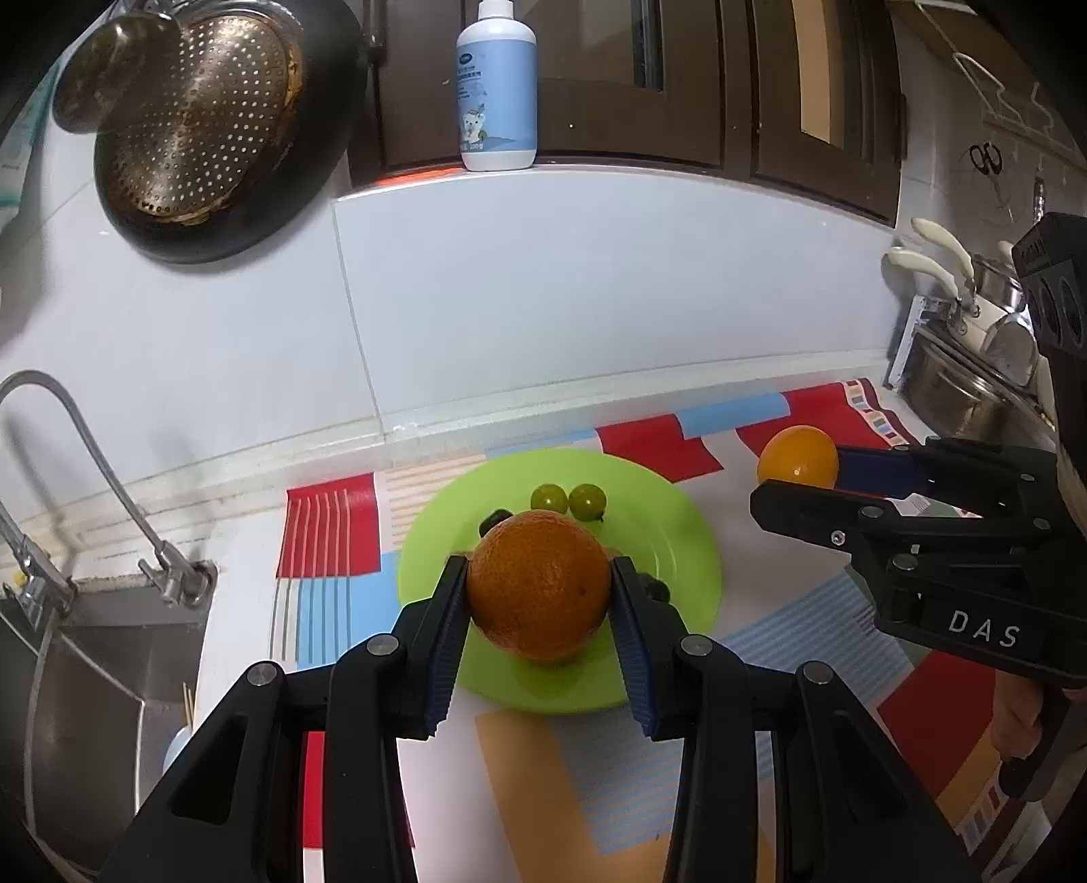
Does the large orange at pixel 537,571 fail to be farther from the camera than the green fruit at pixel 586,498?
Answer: Yes.
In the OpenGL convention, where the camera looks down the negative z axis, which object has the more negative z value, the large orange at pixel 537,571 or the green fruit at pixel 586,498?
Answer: The green fruit.
